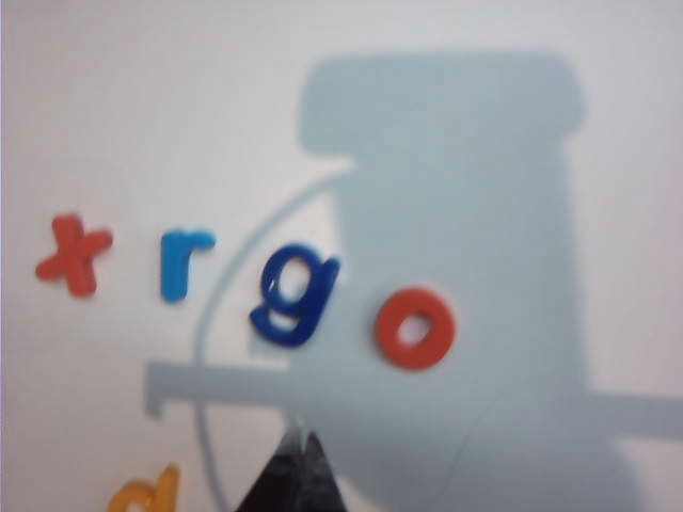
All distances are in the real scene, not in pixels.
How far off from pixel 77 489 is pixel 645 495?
7.55 inches

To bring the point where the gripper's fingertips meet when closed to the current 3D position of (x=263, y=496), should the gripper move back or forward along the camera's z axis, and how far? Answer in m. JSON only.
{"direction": "back", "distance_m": 0.018}

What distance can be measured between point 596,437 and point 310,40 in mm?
151

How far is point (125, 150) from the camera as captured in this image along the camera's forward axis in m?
0.162

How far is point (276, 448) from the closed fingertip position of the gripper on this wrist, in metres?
0.075

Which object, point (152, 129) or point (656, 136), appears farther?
point (152, 129)

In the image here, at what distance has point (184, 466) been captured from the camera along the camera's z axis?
0.169 meters

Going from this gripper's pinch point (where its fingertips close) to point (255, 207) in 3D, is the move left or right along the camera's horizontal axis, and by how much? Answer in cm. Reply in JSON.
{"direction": "left", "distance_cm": 2.1}

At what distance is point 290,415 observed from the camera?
0.163 m

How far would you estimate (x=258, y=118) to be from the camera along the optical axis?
0.155m

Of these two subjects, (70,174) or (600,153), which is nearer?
(600,153)

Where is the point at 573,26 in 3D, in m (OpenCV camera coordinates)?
(0.065, -0.066, 0.140)

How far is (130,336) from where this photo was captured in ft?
0.551

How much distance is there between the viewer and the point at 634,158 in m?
0.141

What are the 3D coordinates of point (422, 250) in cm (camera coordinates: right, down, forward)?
(2.3, -0.1, 15.2)

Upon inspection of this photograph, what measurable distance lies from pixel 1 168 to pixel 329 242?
11.8 cm

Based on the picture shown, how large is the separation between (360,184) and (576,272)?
0.071 m

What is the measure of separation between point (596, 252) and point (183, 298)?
13.1 cm

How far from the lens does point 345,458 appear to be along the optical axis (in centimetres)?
16.1

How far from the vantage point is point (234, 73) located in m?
0.155

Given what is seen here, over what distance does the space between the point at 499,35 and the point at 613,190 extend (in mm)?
56

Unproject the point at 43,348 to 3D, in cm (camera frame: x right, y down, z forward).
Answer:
(-10.8, 3.3, 17.3)

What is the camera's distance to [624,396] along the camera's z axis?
0.147 meters

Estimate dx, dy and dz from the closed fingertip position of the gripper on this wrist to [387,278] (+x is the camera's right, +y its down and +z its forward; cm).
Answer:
(2.2, -2.9, 5.8)

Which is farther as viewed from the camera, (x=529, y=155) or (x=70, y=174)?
(x=70, y=174)
